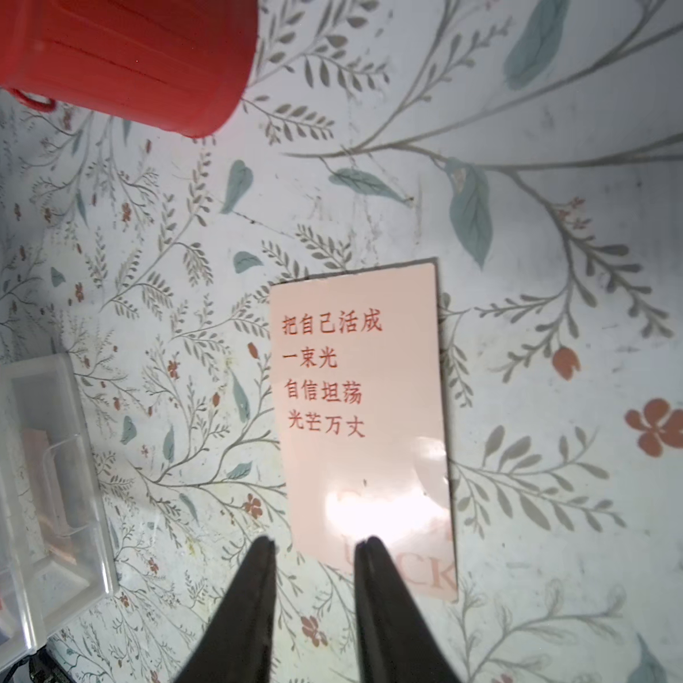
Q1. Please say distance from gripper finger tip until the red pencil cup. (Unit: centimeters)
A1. 18.9

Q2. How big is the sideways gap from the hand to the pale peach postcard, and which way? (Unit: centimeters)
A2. right by 2.0

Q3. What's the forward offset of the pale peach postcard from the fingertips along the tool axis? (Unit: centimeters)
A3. 8.5

